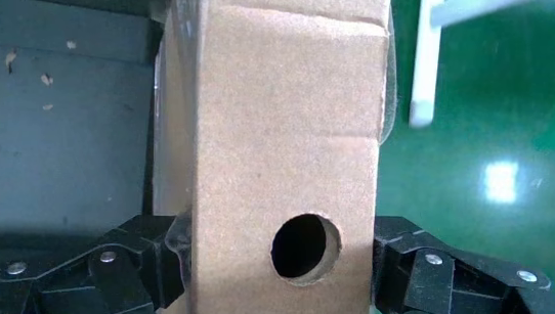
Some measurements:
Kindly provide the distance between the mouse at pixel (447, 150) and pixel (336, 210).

mouse not visible

